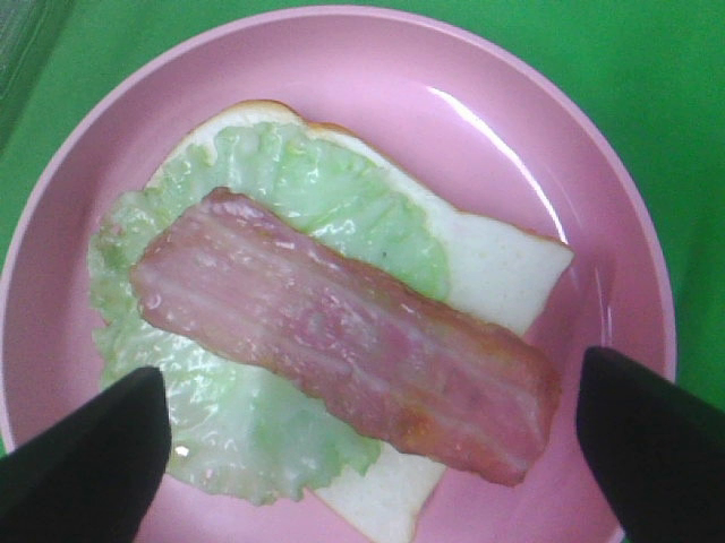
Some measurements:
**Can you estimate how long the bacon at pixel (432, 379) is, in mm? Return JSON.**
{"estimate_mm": 138}

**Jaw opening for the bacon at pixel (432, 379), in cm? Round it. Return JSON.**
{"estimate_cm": 4}

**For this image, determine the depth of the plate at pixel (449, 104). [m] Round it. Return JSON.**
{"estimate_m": 0.20}

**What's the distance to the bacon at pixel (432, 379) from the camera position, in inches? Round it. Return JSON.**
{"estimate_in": 7}

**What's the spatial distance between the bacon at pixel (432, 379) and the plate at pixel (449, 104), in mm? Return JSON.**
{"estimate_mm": 97}

